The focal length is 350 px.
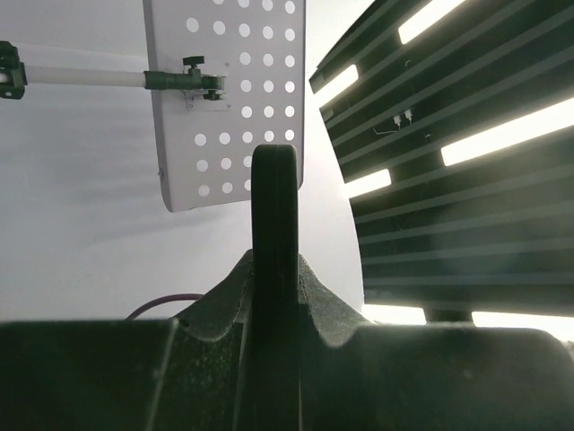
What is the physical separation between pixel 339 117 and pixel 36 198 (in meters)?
2.33

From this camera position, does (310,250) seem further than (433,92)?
No

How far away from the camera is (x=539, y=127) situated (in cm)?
155.8

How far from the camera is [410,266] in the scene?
2.35 metres

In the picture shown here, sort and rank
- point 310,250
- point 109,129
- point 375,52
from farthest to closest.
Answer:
point 375,52 > point 310,250 > point 109,129

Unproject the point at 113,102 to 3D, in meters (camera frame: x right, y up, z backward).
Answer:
(-0.346, 0.240, -0.723)

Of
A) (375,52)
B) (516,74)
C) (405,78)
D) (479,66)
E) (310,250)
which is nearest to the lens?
(310,250)

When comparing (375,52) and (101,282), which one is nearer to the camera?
(101,282)

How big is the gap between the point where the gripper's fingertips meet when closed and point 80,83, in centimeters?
43.6

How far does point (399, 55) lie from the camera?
211.3cm

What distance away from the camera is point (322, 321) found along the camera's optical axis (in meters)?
0.08

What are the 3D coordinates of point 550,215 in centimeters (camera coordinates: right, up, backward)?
(127.3, 1.6, -163.6)

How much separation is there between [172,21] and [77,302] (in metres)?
0.51

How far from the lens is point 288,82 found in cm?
61.6

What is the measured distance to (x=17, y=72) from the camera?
0.38 m

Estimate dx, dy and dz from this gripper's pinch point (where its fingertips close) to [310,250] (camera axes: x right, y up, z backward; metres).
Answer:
(0.077, -0.061, -0.729)

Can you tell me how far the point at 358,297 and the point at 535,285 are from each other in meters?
1.35

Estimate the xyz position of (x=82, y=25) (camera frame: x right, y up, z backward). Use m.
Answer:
(-0.377, 0.366, -0.660)

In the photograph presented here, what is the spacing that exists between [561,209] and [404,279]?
102.6 cm

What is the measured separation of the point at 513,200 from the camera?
176.0 cm

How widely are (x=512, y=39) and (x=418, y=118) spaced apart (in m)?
0.60

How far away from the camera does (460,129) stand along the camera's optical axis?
1.88 metres

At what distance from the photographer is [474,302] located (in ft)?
6.60

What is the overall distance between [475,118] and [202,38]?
1.71m

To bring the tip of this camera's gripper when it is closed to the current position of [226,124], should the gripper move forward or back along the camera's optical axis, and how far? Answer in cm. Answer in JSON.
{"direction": "forward", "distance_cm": 44.5}

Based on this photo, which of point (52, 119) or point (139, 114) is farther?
point (139, 114)

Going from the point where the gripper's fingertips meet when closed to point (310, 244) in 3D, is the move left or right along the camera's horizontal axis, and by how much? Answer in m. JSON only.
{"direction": "right", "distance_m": 0.078}
